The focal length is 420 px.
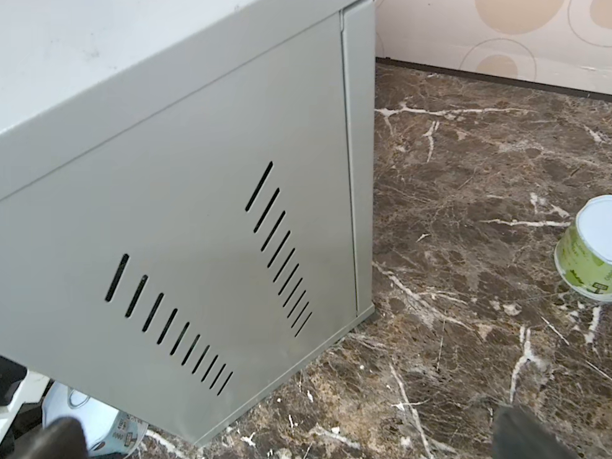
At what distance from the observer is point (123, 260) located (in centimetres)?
18.4

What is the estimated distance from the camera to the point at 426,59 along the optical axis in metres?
0.657

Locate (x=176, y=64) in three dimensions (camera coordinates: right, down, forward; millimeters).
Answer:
(-44, -53, 136)

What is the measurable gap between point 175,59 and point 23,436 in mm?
352

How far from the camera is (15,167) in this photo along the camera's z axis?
0.418 feet

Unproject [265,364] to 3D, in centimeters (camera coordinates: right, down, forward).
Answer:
(-3.6, 10.6, 36.2)

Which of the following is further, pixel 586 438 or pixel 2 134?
pixel 586 438

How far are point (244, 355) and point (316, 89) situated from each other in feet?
0.707

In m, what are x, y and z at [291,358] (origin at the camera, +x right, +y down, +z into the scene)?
(-0.015, 0.109, 0.390)

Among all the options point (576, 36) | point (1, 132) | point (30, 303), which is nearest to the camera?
point (1, 132)

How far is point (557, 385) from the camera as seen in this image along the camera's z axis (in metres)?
0.394

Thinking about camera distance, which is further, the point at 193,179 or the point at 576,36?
the point at 576,36

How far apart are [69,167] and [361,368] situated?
13.51 inches

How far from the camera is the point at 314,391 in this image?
415 mm

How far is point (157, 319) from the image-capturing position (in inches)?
9.09

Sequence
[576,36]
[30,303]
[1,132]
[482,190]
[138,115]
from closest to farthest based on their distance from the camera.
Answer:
[1,132] < [138,115] < [30,303] < [482,190] < [576,36]

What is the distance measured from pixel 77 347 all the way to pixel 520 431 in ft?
0.637

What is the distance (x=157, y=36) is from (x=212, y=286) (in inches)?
5.54

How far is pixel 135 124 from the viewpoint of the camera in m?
0.142

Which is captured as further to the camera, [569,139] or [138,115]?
[569,139]

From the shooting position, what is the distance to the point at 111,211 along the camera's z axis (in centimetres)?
16.2

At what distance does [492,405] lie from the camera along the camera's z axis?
392 millimetres

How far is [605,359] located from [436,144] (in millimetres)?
280
